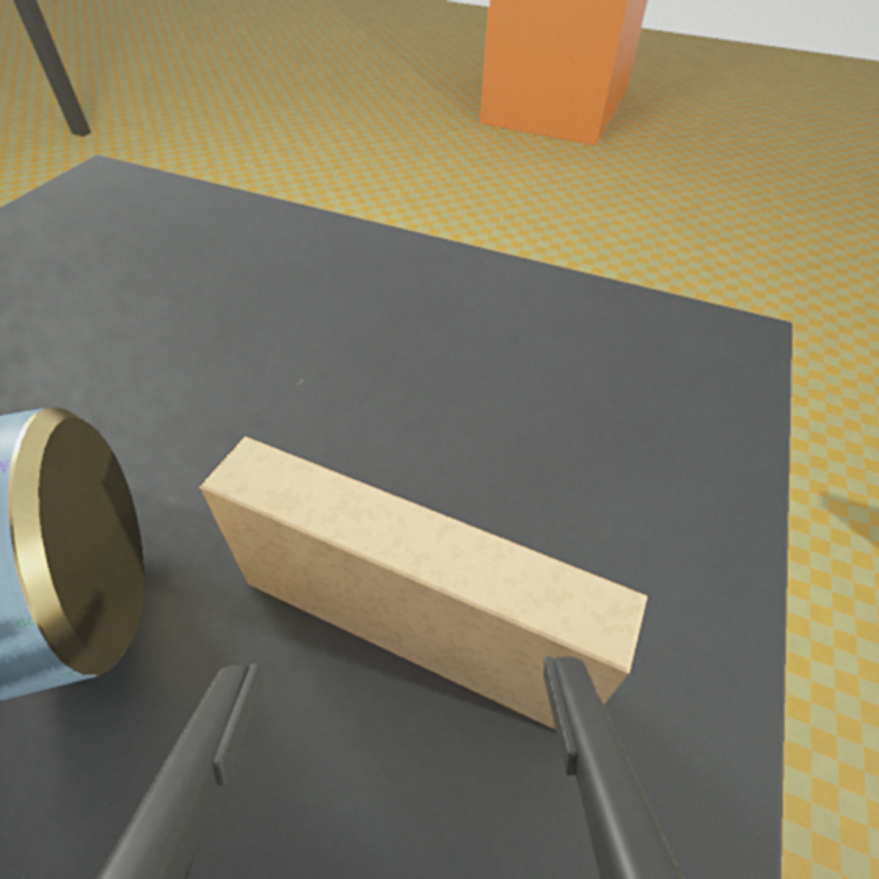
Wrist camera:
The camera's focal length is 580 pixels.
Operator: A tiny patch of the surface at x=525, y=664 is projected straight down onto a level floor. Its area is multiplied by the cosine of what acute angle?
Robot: 90 degrees
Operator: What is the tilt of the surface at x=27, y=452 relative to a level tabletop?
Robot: 45 degrees
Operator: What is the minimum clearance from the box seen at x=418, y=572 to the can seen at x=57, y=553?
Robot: 37 mm
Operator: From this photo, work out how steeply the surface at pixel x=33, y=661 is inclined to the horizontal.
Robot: 80 degrees
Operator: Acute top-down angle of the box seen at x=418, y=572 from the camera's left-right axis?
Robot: 24 degrees
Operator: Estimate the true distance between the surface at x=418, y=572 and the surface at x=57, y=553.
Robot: 97 mm
